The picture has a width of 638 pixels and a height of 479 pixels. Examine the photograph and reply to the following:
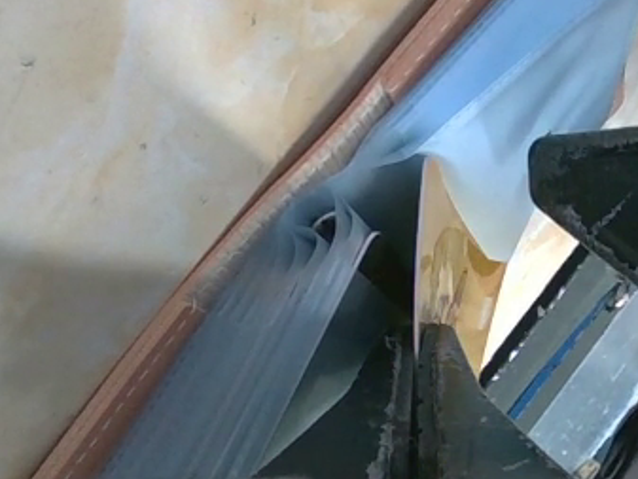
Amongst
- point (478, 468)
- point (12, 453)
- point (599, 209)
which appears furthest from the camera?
point (599, 209)

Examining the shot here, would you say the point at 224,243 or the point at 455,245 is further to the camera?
the point at 455,245

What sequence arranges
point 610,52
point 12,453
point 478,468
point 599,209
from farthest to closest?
1. point 610,52
2. point 599,209
3. point 12,453
4. point 478,468

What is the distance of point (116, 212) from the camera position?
4.11 inches

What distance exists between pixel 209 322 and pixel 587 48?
89 mm

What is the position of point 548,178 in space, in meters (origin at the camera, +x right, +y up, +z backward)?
(0.041, 0.011, -0.144)

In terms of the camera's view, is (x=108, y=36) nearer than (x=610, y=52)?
Yes

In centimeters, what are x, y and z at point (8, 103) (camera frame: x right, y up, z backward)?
(-3.0, 1.3, -8.4)

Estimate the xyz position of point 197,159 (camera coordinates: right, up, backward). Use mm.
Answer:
(-15, 10, -110)

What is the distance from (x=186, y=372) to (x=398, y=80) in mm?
54

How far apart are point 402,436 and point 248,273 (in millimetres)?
42

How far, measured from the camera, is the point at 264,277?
12.6 centimetres

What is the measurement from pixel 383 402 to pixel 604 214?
6.1 centimetres

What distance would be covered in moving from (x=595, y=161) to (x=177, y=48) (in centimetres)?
7.9

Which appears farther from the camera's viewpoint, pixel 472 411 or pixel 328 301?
pixel 328 301

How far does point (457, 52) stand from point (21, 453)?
87mm

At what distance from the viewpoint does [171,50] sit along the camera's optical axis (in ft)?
0.312

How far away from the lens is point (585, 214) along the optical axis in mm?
141

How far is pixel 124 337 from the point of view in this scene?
0.399 ft

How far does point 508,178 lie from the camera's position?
16.5 cm

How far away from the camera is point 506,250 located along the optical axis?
18.1 centimetres

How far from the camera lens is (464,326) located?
171 millimetres

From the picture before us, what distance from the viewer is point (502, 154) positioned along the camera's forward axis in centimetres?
15.7
